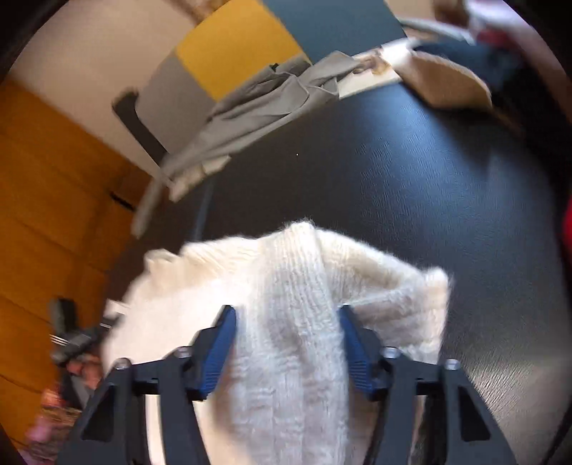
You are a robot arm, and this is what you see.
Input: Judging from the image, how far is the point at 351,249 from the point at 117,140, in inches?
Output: 64.3 in
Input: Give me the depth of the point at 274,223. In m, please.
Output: 0.224 m
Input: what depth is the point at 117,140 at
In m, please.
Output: 1.007 m
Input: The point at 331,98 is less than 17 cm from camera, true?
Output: no
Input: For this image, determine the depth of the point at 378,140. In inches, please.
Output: 7.5 in
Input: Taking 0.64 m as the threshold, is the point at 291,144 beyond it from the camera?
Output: no
